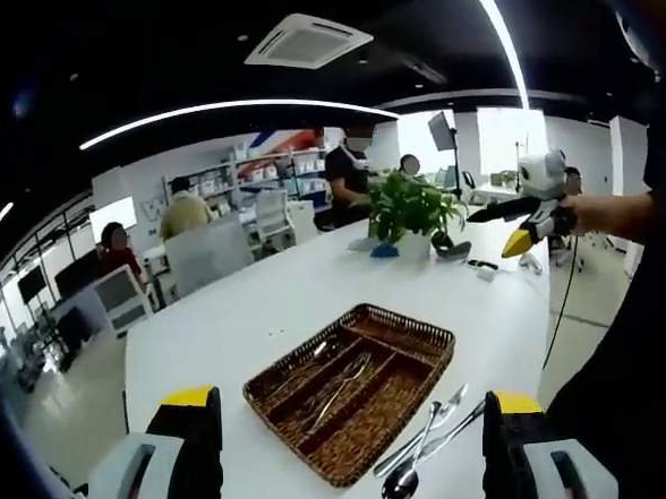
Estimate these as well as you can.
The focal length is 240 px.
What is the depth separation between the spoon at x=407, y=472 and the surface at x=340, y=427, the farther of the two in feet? 0.3
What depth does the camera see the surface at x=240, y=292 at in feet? 2.8
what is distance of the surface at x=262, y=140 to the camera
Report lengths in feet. 14.8
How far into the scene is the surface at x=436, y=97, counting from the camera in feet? 12.1
